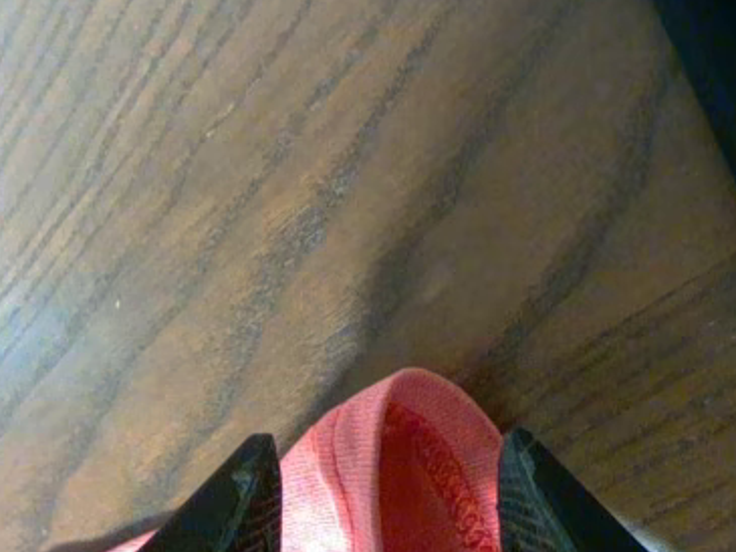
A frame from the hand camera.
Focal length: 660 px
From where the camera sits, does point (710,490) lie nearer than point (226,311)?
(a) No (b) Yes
(b)
